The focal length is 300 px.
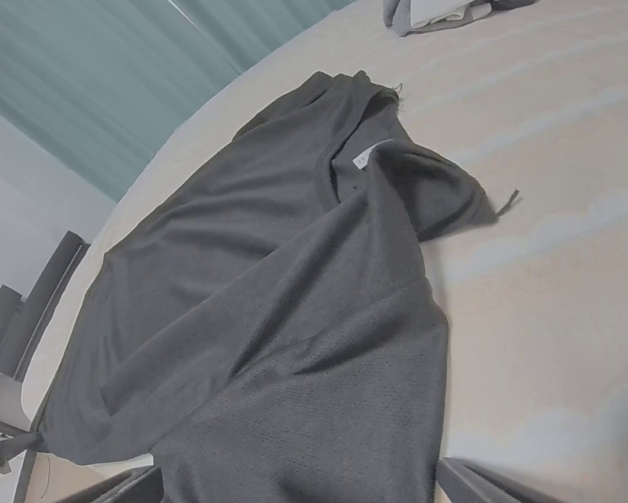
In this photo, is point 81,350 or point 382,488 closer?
point 382,488

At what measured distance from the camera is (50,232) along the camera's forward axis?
1.911m

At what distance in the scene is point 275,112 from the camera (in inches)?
15.09

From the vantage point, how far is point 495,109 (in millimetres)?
181

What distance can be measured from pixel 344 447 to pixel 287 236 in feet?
0.469

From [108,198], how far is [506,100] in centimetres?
293.1

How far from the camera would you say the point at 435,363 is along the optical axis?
10.3cm

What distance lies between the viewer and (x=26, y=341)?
146.7 cm

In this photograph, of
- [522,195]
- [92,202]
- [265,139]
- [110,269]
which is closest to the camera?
[522,195]

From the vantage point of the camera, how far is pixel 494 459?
74mm

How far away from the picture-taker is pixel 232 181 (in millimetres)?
344

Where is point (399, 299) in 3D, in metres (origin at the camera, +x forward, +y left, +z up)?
(0.119, -0.035, -0.019)

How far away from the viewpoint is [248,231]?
0.245 m

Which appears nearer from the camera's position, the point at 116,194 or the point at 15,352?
the point at 15,352

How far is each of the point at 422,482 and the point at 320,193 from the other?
18.4 cm

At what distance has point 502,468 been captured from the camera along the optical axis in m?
0.071

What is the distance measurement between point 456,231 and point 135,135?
2.356m

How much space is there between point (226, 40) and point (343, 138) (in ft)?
5.382

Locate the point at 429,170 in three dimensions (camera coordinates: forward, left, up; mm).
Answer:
(149, -58, 41)

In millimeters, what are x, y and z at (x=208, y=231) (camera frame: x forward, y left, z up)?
(294, 105, 22)

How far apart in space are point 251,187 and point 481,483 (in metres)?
0.295

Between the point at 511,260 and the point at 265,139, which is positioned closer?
the point at 511,260

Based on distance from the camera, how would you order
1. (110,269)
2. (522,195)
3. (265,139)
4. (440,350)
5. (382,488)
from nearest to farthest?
(382,488)
(440,350)
(522,195)
(265,139)
(110,269)
